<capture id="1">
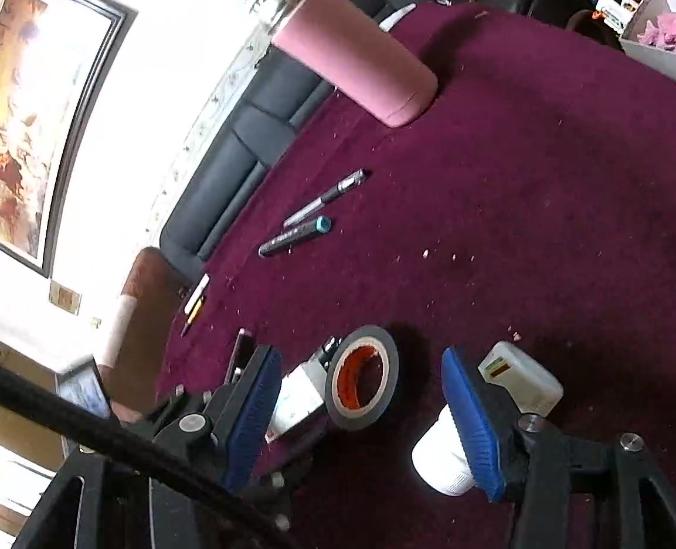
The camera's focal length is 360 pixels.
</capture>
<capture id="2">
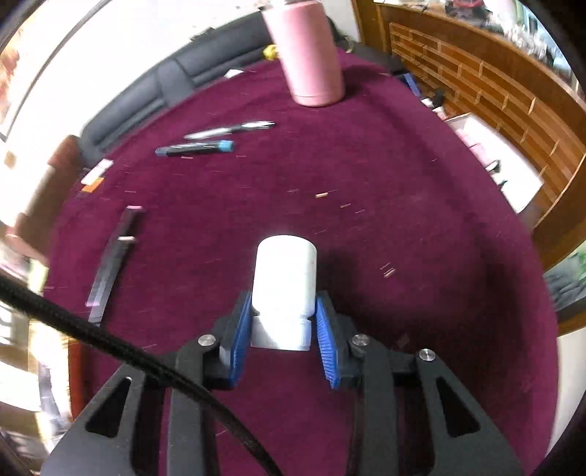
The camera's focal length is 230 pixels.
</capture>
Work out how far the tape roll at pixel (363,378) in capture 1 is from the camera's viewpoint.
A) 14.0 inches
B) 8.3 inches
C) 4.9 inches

B) 8.3 inches

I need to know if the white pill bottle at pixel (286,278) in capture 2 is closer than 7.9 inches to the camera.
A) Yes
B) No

A) Yes

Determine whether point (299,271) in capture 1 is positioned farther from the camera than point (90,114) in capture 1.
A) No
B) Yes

A) No

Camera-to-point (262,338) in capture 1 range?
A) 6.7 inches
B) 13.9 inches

B) 13.9 inches

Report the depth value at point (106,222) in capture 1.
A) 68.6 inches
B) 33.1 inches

A) 68.6 inches

